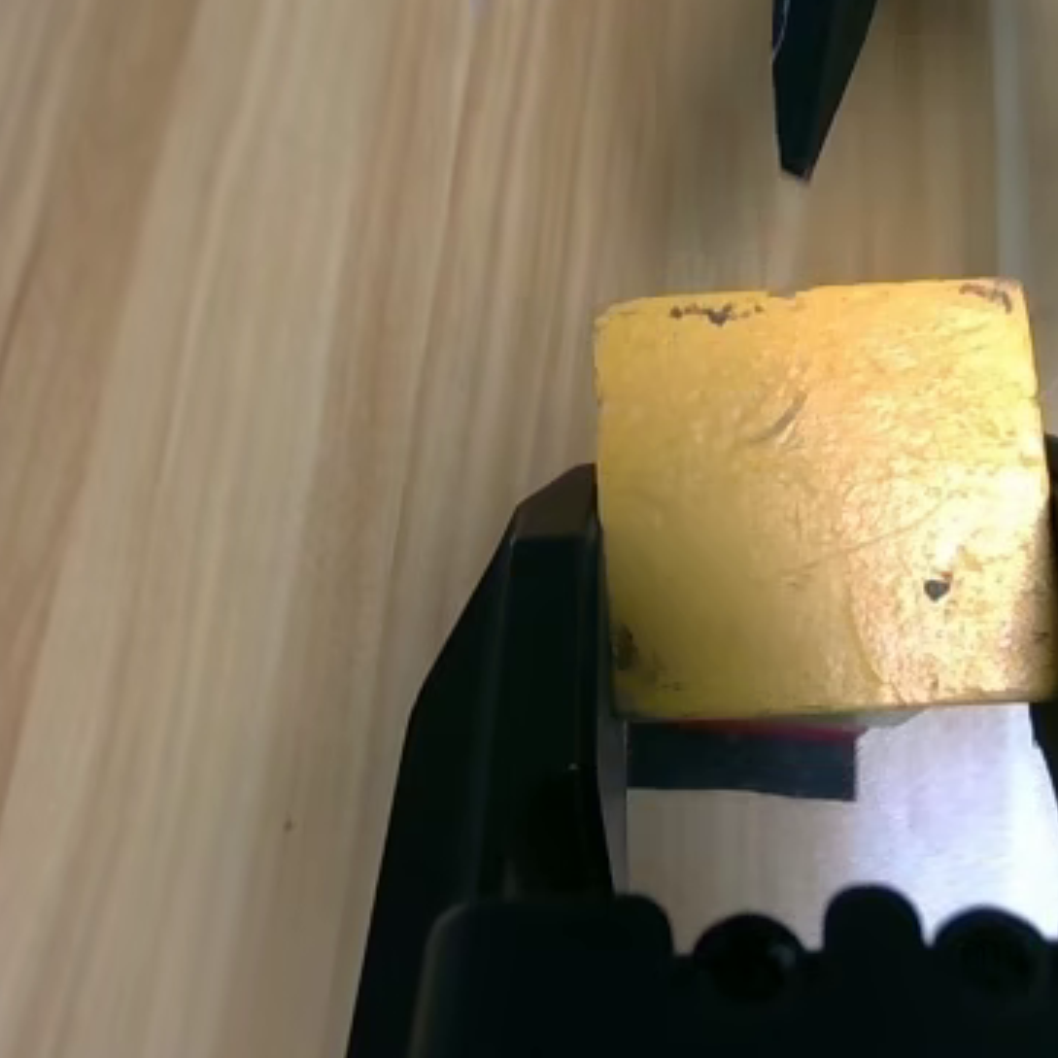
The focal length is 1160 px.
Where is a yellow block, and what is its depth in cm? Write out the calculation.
Pixel: (826, 488)
Edge pixels: (601, 516), (1048, 484)
Size in the image = sqrt((1048 - 601)^2 + (516 - 484)^2) = 448 px
Real size: about 4.3 cm
Distance from the camera = focal length * real size / size in the image = 1160 * 4.3 / 448 = 11.1 cm
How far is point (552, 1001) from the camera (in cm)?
6.0
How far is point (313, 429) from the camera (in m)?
0.273
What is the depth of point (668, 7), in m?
0.304
